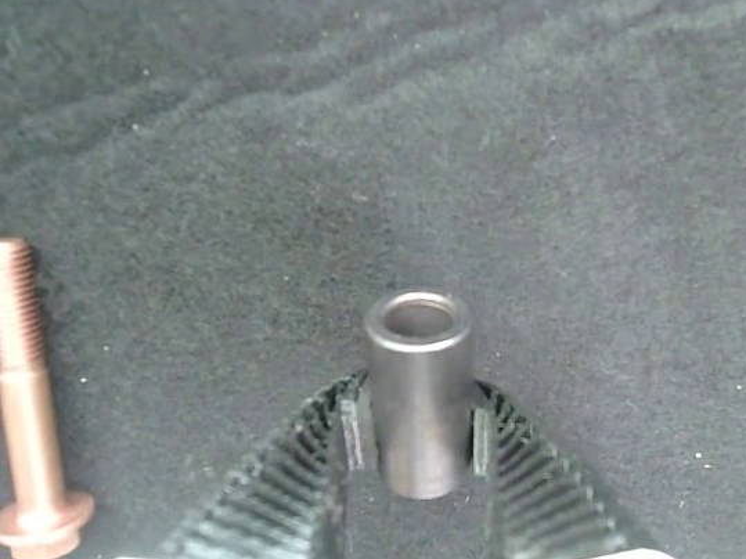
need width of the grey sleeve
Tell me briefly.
Around 2 cm across.
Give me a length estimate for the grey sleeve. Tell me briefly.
Looks like 4 cm.
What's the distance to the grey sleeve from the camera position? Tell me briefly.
It's about 11 cm away.
